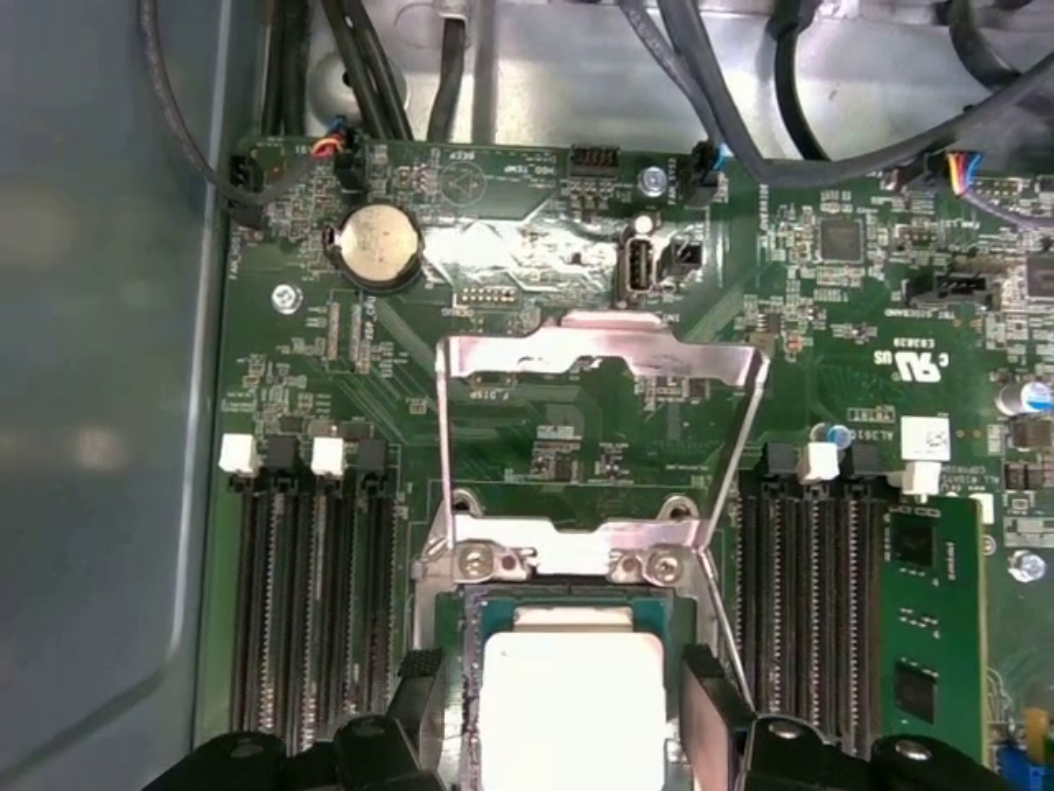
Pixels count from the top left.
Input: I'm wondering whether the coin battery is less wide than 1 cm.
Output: Nope.
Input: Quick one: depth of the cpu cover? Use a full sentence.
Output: The range from the camera to the cpu cover is 16.6 cm.
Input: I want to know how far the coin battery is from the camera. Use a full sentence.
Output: In camera coordinates, the coin battery has a depth of 16.4 cm.
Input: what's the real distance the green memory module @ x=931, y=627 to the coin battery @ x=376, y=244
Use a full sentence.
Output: The distance of the green memory module from the coin battery is about 15.8 cm.
